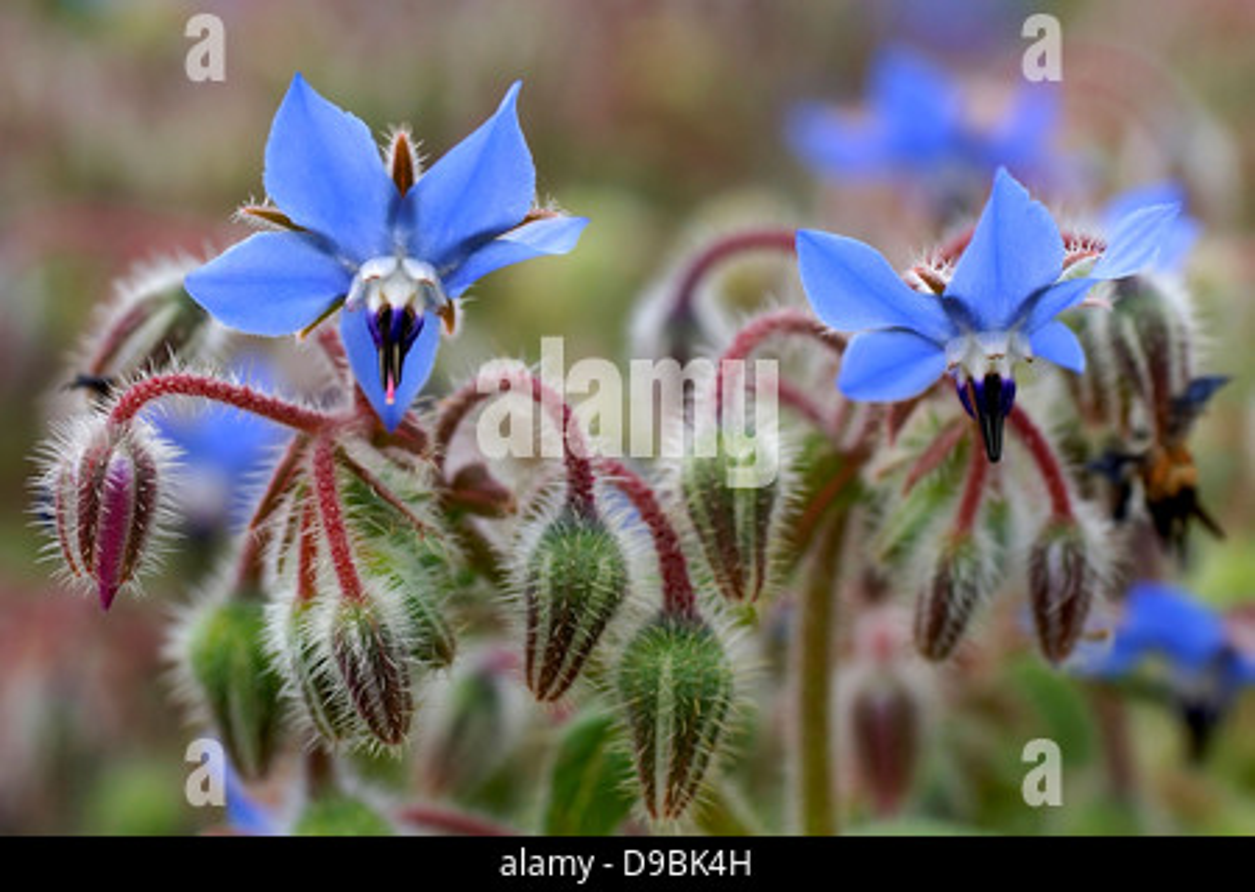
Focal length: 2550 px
(1) How much distance separates the camera from the green bud @ (673, 709)?
Options: 0.39 m | 0.26 m | 0.17 m
Solution: 0.17 m
(2) The green stem @ (818, 687) or the reddish hairy stem @ (216, 394): which one is farther away from the camera?
Options: the green stem | the reddish hairy stem
Solution: the green stem
(3) Do you know how wide the blue borage flower @ (380, 238) is?
Options: 0.04 m | 0.02 m
Solution: 0.02 m
(4) camera to the blue borage flower @ (380, 238) distance pls
Options: 0.16 m | 0.28 m | 0.48 m | 0.10 m
Solution: 0.16 m
